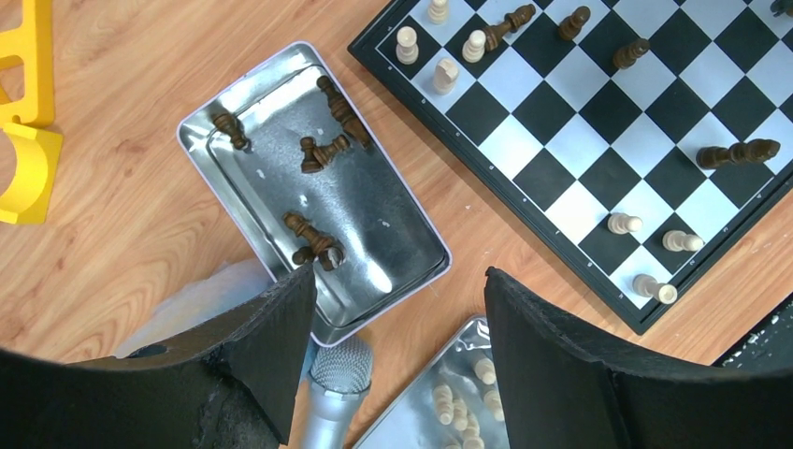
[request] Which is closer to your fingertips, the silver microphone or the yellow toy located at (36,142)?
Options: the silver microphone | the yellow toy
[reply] the silver microphone
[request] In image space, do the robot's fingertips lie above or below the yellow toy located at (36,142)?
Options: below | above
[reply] below
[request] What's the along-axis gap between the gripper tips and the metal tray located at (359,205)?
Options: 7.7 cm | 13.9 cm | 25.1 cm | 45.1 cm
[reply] 13.9 cm
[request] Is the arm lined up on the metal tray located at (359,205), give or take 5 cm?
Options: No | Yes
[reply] No
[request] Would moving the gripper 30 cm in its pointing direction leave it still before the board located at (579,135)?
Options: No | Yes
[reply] No
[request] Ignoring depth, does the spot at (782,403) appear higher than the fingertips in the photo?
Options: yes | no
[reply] no
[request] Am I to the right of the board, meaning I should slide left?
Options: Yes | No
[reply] No
